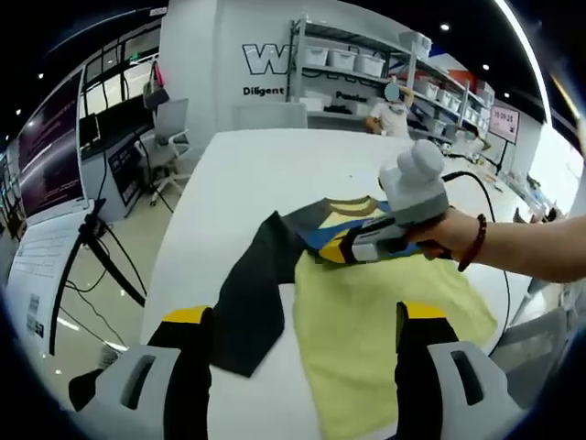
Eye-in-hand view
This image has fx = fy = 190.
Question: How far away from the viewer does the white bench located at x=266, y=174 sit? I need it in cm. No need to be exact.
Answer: 54 centimeters.

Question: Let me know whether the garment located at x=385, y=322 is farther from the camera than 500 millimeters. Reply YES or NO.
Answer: NO.

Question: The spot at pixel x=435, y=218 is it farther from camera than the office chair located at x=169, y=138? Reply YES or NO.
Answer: NO.

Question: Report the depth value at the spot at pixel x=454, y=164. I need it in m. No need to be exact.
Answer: 0.95 meters, roughly.

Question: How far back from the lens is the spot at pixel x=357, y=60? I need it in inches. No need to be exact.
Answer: Roughly 63 inches.

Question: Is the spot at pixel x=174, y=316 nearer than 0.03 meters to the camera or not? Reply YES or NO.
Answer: NO.

